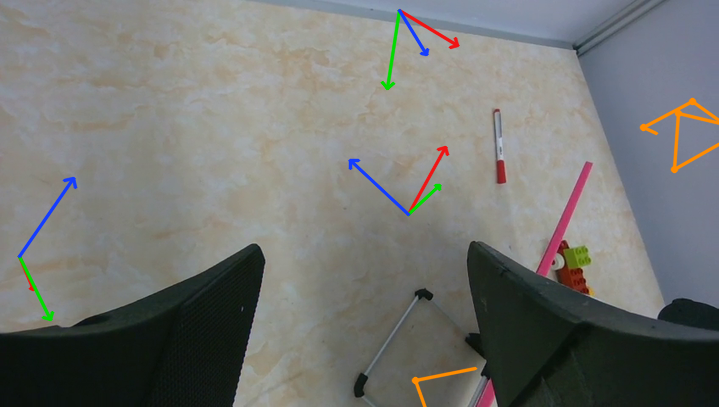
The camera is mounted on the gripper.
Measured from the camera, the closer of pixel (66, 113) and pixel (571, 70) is pixel (66, 113).
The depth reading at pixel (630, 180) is 30.9 in.
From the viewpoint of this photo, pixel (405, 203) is 20.5 in away.
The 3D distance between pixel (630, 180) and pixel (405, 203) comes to 22.9 in.
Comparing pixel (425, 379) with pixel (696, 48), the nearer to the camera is pixel (425, 379).
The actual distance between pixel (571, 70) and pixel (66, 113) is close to 35.3 in.
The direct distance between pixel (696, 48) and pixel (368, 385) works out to 33.6 in.
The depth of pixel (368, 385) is 17.0 in.
